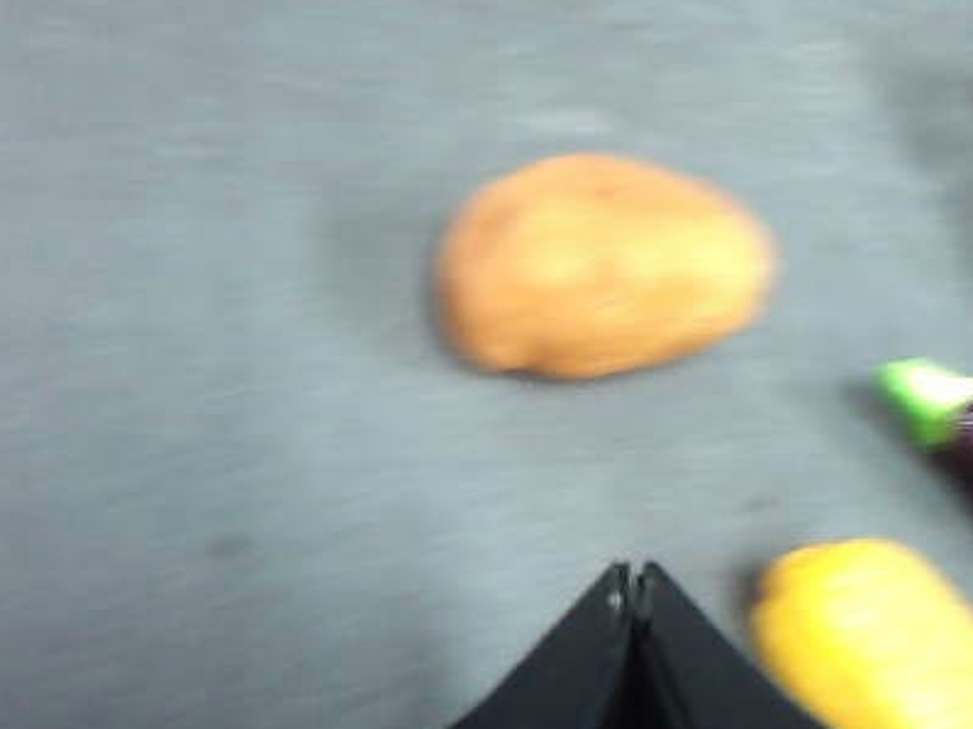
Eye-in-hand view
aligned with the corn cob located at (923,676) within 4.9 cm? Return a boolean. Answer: false
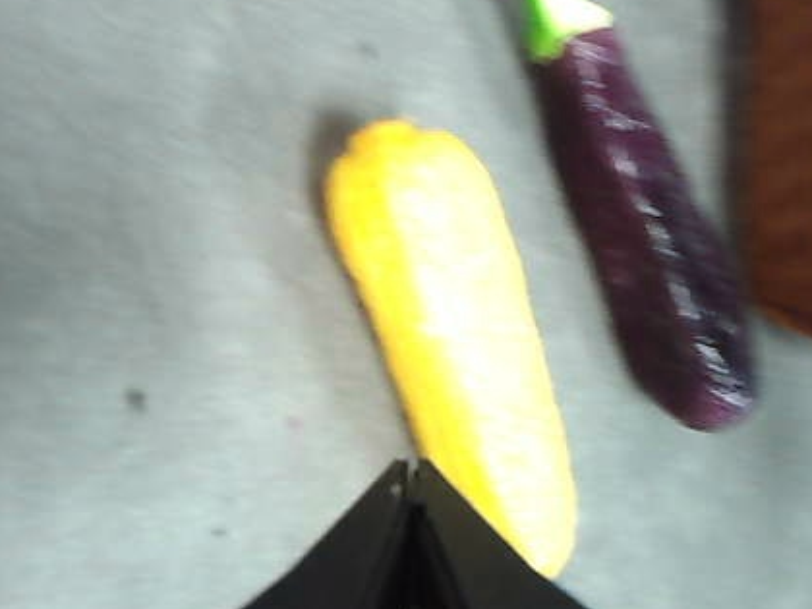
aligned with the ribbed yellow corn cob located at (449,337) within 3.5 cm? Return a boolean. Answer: true
